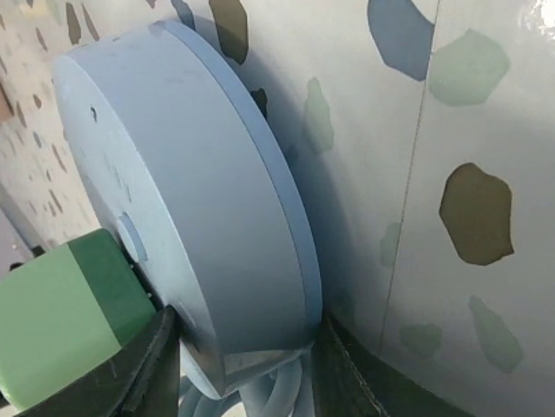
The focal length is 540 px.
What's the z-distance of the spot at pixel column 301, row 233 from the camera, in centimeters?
11.1 cm.
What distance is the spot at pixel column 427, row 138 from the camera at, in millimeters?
94 mm.
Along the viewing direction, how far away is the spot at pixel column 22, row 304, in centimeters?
14.7 cm.
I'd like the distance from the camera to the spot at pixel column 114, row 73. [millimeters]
114 mm.
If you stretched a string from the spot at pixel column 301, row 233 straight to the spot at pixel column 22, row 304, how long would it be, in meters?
0.087 m.
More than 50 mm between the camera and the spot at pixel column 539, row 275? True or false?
True.
